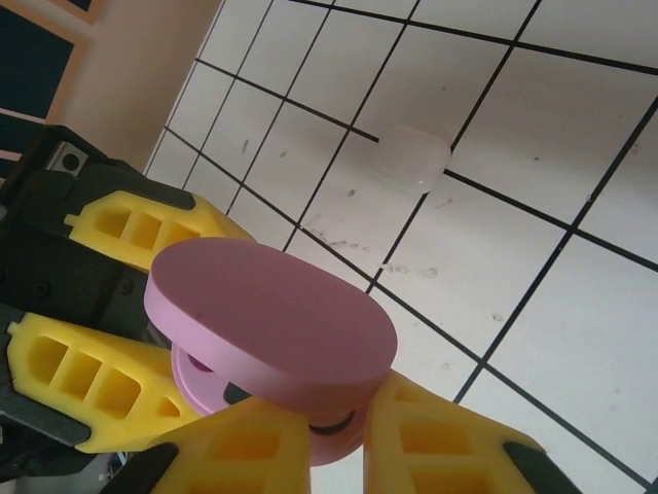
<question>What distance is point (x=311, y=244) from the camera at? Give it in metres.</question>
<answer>0.366 m</answer>
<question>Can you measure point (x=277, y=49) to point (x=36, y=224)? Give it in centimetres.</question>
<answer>38.4 cm</answer>
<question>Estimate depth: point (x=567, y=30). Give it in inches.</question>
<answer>10.5 in</answer>
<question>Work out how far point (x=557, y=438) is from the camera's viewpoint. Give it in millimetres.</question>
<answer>231 mm</answer>
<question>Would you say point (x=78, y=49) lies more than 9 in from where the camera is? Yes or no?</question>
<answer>yes</answer>
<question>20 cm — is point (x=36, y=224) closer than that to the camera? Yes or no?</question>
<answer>yes</answer>
